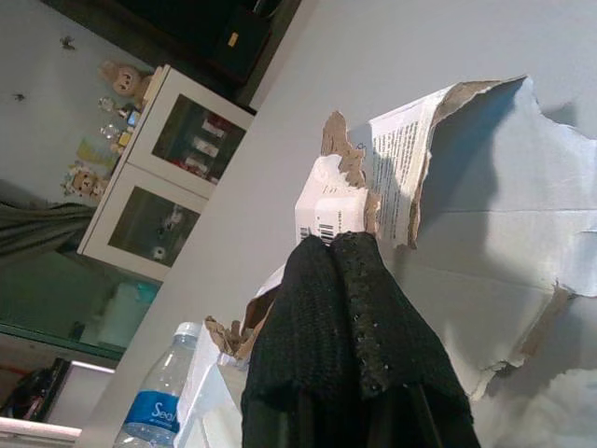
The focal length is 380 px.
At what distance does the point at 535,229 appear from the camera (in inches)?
5.28

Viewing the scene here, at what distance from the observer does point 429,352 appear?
62mm

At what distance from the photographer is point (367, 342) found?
0.06 m

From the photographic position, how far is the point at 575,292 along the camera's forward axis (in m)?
0.12

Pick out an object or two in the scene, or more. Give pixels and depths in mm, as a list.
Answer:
- torn cardboard box (465, 214): 156 mm

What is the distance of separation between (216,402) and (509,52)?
0.807 ft

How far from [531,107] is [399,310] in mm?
123

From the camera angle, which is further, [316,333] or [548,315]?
[548,315]

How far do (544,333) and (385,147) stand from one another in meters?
0.09

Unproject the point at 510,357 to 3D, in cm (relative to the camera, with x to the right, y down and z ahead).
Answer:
(6.9, 4.4, 12.5)

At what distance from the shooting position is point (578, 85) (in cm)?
14.7

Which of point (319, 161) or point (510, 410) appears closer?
point (510, 410)

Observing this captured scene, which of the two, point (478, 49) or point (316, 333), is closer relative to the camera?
point (316, 333)

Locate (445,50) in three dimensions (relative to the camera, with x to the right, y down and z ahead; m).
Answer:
(0.088, -0.107, 0.232)

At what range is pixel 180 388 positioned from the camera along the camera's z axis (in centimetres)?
29.7

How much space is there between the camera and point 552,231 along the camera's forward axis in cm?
12.9

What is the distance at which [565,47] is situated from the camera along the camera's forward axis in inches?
6.33

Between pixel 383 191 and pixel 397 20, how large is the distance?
22.0 cm
